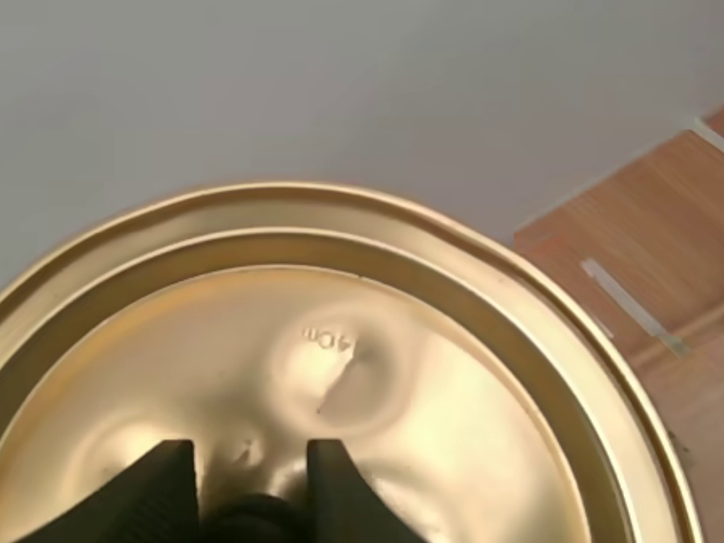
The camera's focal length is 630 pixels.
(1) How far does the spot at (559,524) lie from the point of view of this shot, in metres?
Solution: I'd say 0.131 m.
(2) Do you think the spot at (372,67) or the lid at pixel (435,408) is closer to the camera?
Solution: It looks like the lid at pixel (435,408) is nearer.
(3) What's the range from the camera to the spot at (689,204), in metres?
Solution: Roughly 0.541 m.
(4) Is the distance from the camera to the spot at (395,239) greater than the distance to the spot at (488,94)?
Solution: no
